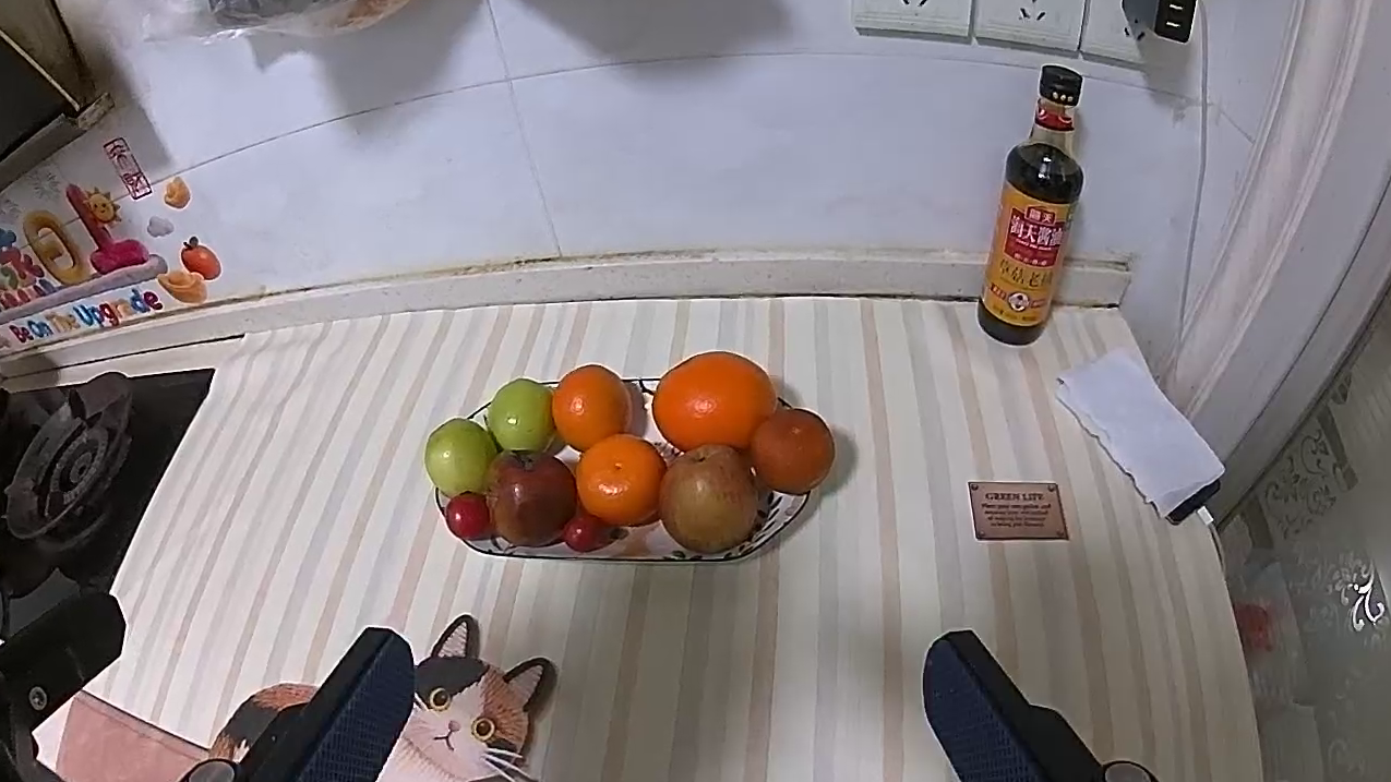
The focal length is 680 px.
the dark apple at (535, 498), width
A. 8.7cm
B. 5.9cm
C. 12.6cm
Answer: B.
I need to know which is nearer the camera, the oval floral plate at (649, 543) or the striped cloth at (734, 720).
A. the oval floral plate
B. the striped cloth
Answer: B.
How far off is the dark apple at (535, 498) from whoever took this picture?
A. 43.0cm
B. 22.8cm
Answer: A.
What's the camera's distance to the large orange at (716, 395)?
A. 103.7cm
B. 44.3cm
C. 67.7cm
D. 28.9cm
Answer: B.
